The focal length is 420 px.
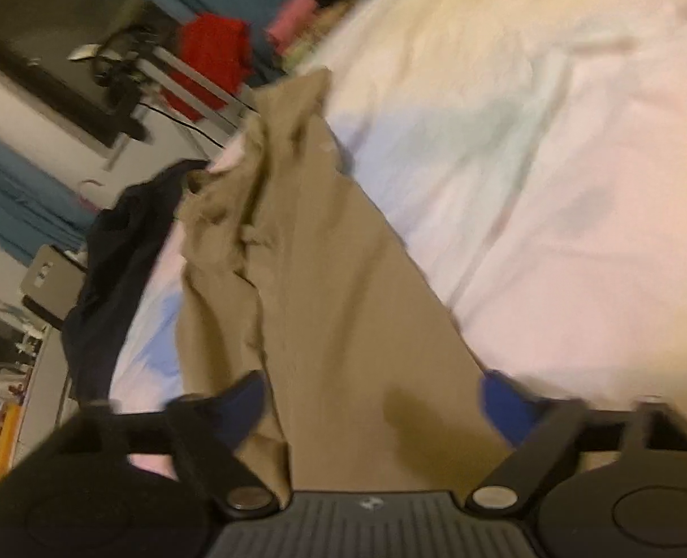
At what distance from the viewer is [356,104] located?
1.393 ft

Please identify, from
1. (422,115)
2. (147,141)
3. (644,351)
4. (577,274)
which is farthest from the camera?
(147,141)

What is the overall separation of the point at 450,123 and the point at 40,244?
213.6 cm

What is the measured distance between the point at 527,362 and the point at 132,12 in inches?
76.53

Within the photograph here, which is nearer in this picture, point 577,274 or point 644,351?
point 644,351

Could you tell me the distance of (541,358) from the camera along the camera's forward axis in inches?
6.52

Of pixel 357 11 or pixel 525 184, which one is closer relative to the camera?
pixel 525 184

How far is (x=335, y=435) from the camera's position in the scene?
223 millimetres

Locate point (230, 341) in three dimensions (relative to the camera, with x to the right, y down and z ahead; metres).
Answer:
(-0.100, 0.055, 0.359)

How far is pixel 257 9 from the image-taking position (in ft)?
4.25

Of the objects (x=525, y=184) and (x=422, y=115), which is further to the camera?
(x=422, y=115)

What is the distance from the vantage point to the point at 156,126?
1638 mm

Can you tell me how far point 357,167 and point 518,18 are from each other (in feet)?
0.67

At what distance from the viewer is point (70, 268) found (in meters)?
1.42

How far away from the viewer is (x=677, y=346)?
128 millimetres

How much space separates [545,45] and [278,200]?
28.0cm

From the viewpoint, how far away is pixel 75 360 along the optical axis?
2.137 ft

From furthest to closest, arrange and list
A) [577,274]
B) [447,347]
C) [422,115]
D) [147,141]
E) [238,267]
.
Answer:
[147,141]
[238,267]
[422,115]
[447,347]
[577,274]

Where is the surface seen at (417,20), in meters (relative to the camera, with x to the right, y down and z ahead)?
(0.082, -0.308, 0.426)

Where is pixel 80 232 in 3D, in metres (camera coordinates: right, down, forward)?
(-1.294, -0.227, 1.763)

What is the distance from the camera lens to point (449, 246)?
235 millimetres

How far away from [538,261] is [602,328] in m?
0.05

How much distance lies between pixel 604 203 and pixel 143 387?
0.53m
